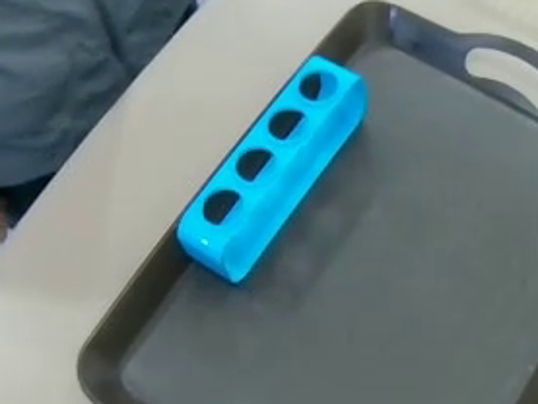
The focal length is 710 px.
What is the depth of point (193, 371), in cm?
48.4
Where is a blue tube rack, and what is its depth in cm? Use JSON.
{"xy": [253, 195], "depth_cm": 46.2}
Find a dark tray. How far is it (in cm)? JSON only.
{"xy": [369, 385], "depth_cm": 47.7}
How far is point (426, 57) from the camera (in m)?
0.564
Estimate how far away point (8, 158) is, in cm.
66.1
